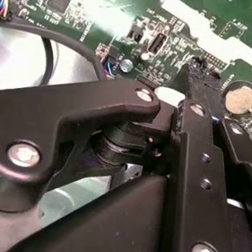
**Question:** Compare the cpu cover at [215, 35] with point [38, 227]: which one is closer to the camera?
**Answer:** Point [38, 227].

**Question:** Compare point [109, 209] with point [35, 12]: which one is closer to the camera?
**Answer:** Point [109, 209].

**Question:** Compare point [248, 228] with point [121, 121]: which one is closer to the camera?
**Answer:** Point [248, 228].

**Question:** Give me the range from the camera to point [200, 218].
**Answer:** ~7.2 cm.

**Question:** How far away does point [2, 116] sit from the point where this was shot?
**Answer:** ~7.9 cm.

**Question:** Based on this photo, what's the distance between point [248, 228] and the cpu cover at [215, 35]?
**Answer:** ~14.0 cm.

